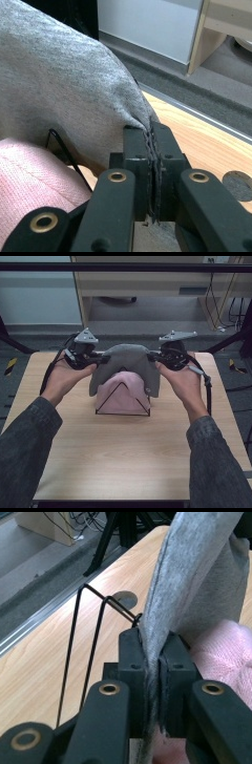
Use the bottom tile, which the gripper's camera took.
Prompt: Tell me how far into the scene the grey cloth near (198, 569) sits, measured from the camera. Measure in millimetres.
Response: 93 mm

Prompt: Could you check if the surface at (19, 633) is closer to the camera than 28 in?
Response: no

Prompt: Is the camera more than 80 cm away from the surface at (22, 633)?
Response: yes

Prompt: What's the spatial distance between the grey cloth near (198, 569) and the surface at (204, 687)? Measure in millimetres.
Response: 45 mm

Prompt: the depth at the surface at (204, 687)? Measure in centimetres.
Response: 7.1 cm

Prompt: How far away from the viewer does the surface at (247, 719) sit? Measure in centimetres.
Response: 5.9 cm

